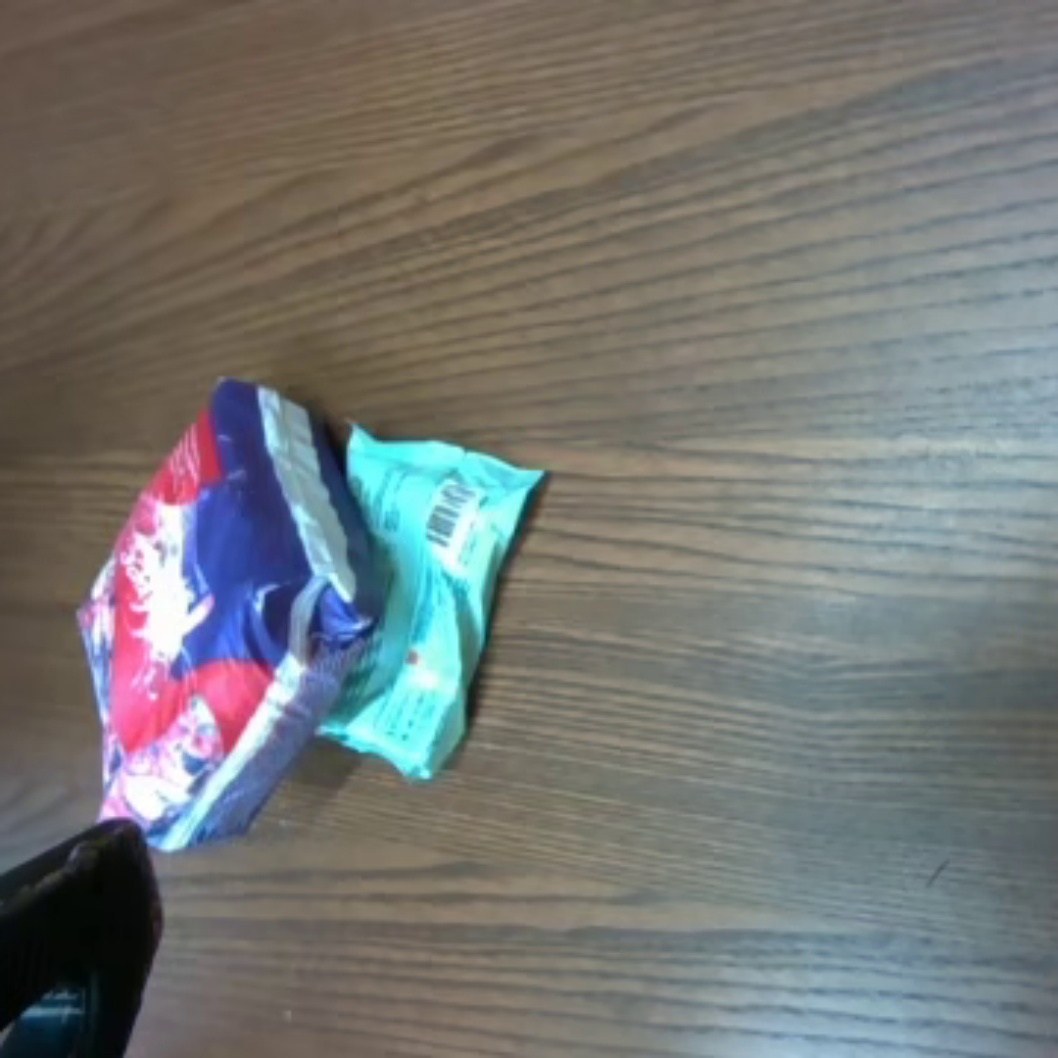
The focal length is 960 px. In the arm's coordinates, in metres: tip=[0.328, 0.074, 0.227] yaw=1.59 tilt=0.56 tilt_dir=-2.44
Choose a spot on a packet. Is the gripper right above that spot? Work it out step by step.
Packet: at (230, 606)
Spot straight below the gripper: (882, 631)
Gap right in the image ≈ -0.208 m
Gap up in the image ≈ 0.006 m
Image right, in the arm's axes = (cos(yaw), sin(yaw)) = (cos(1.59), sin(1.59)) = (-0.019, 1.000)
Image up, in the arm's axes = (-sin(yaw), cos(yaw)) = (-1.000, -0.019)
Move = gap right × image right + gap up × image up = -0.208 × (-0.019, 1.000) + 0.006 × (-1.000, -0.019) = (-0.002, -0.208) m
Goal = tip + move = (0.328, 0.074) + (-0.002, -0.208) = (0.326, -0.134) m
Distance to move = √((-0.002)² + (-0.208)²) = 0.208 m
Lined up (within 0.02 m)? 0.208 ≥ 0.02, so no
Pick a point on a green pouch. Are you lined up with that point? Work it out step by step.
Green pouch: at (439, 495)
Spot straight below the gripper: (882, 631)
Gap right in the image ≈ -0.160 m
Gap up in the image ≈ 0.046 m
Image right, in the arm's axes = (cos(yaw), sin(yaw)) = (cos(1.59), sin(1.59)) = (-0.019, 1.000)
Image up, in the arm's axes = (-sin(yaw), cos(yaw)) = (-1.000, -0.019)
Move = gap right × image right + gap up × image up = -0.160 × (-0.019, 1.000) + 0.046 × (-1.000, -0.019) = (-0.043, -0.161) m
Goal = tip + move = (0.328, 0.074) + (-0.043, -0.161) = (0.285, -0.087) m
Distance to move = √((-0.043)² + (-0.161)²) = 0.167 m
Lined up (within 0.02 m)? 0.167 ≥ 0.02, so no
